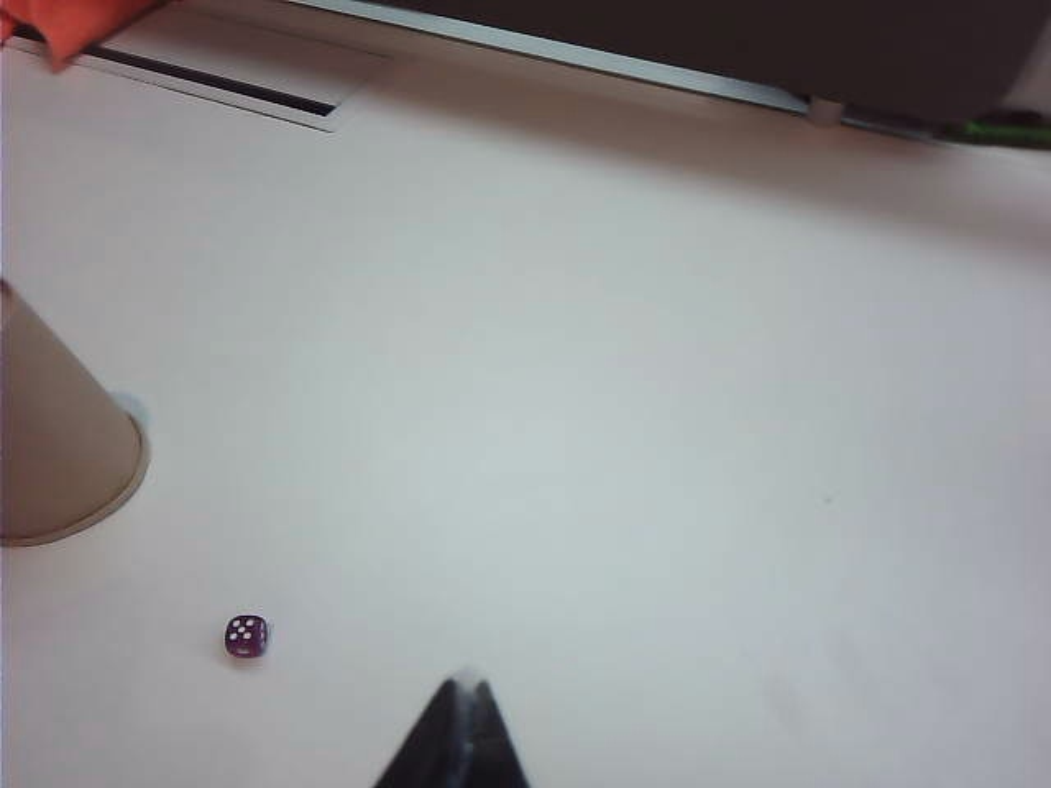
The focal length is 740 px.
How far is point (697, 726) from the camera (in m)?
0.27
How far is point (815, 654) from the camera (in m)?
0.28
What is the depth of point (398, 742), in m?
0.26
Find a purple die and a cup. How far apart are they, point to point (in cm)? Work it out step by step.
Purple die: pixel (248, 637), depth ≈ 27.6 cm
Cup: pixel (58, 452), depth ≈ 29.1 cm
Offset in the image plane ≈ 10.4 cm
Depth offset = 29.1 − 27.6 = 1.5 cm
Total distance = √(offset in the image plane² + depth offset²) = √(10.4² + 1.5²) = 10.5 cm
